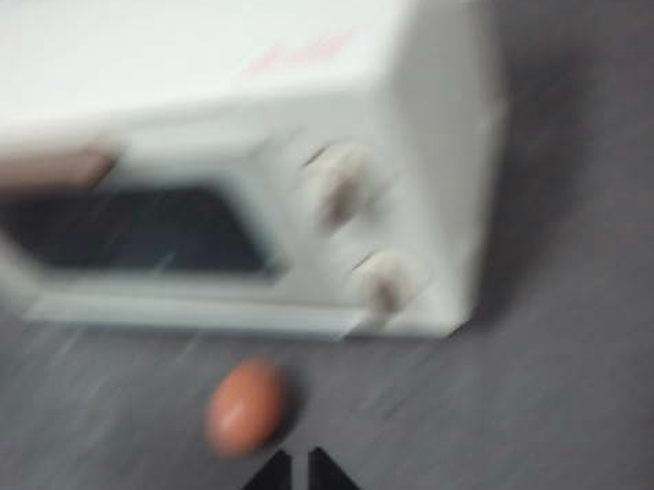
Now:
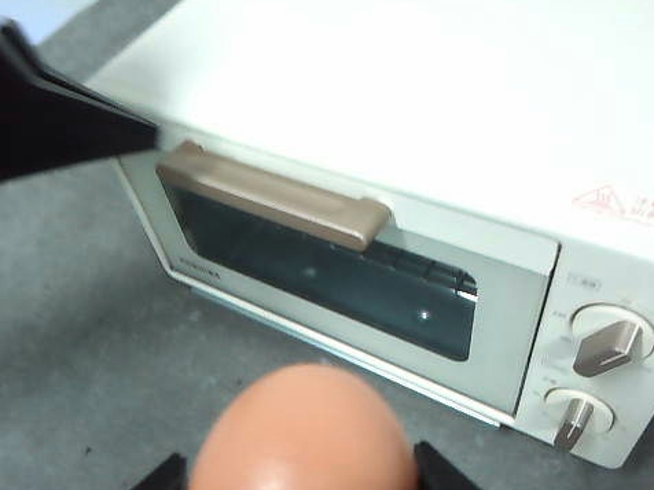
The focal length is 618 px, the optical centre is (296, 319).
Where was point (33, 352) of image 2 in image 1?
out of view
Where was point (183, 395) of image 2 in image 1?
[64, 416]
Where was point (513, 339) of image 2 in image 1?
[293, 228]
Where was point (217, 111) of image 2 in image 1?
out of view
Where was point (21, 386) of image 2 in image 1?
out of view
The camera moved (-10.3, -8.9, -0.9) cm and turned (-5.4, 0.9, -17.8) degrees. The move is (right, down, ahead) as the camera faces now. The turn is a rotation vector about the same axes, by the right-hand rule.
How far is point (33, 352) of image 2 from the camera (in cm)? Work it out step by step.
In image 1: out of view, so can't triangulate
Depth by eye ≈ 53.3 cm
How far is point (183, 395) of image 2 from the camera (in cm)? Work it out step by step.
In image 1: (64, 416)
Lens distortion: small
With the camera's turn undone = (64, 416) rotated by (5.4, -0.9, 17.8) degrees = (44, 282)
Shift in x = 44 − 183 = -139 px
Pixels from centre = 44 − 296 = -252 px
Depth = (focal length × move right − pixels from centre × move ahead) ÷ shift = (618 × (-10.3) − (-252) × (-0.9)) ÷ (-139) = (-6365.4 − 226.8) ÷ (-139) = -6592.2 ÷ (-139) = 47.4 cm
